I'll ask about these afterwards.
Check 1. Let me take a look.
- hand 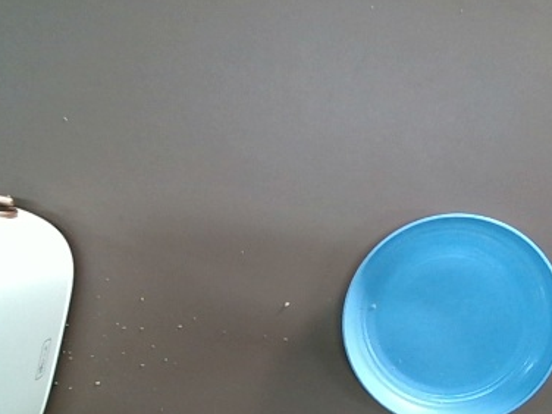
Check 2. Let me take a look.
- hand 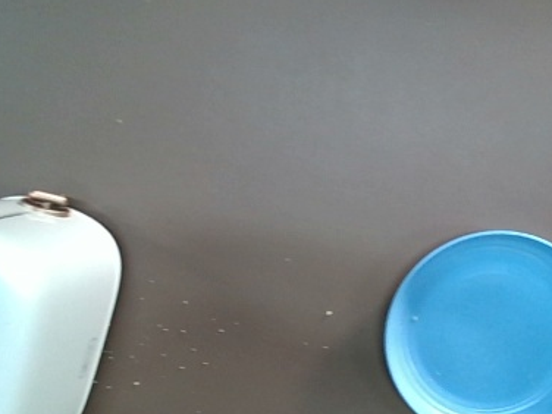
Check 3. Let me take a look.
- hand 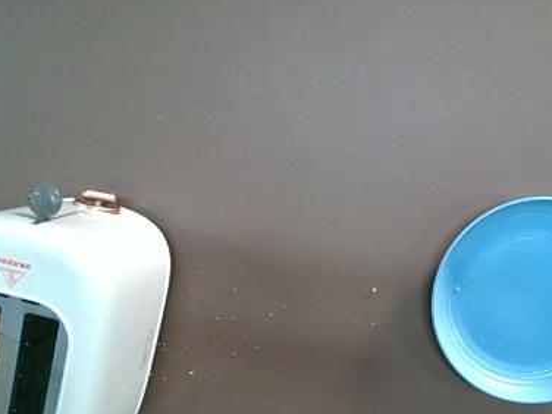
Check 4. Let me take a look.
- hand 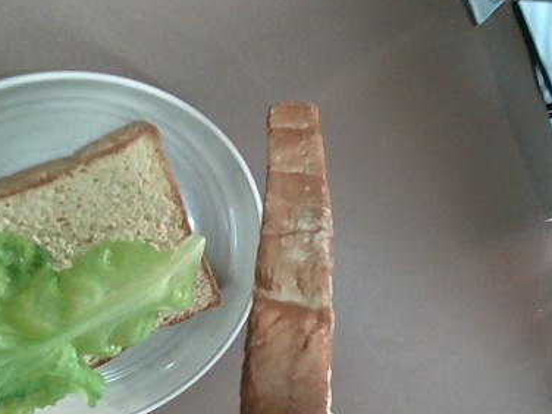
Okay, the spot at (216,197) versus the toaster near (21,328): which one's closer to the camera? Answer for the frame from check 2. the toaster near (21,328)
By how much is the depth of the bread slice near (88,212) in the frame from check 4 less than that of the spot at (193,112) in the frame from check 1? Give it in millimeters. 226 mm
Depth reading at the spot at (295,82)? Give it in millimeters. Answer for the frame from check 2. 517 mm
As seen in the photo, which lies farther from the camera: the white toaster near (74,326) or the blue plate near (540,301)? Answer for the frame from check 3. the blue plate
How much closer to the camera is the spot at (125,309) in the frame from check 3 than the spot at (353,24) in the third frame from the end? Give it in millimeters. 76 mm
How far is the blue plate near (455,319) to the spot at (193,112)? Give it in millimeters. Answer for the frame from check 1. 303 mm
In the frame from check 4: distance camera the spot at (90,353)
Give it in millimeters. 290 mm
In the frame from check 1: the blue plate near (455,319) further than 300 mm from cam yep
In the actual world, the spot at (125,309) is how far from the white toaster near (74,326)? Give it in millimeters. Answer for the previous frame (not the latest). 45 mm
